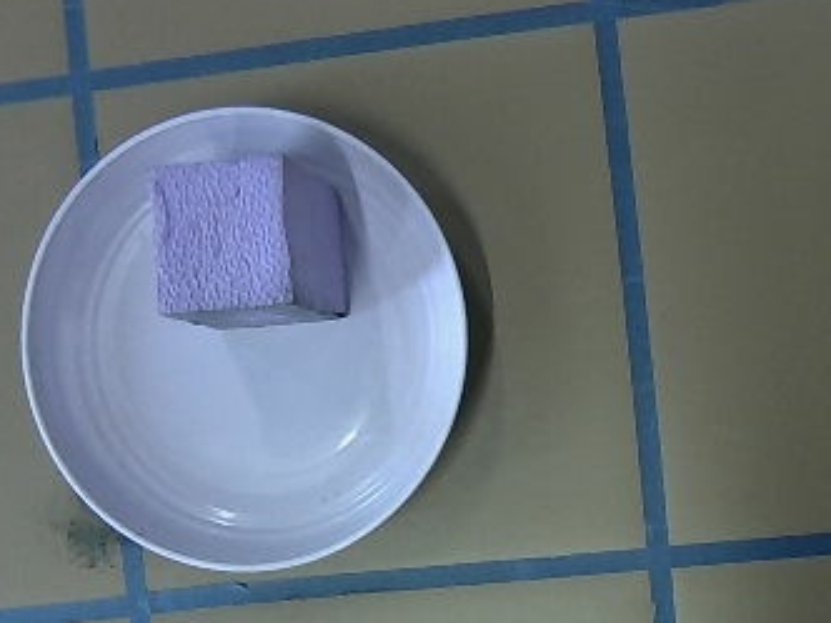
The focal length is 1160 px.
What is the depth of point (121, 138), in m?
0.525
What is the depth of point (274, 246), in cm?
45.1
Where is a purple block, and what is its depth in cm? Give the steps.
Location: (251, 226)
Opposite edges: (156, 250), (341, 234)
Size in pixels = √((341 − 156)² + (250 − 234)²) = 186 px
True size ≈ 7.7 cm
Depth = focal length × true size ÷ size in pixels = 1160 × 7.7 ÷ 186 = 48.0 cm
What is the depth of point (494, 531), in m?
0.512
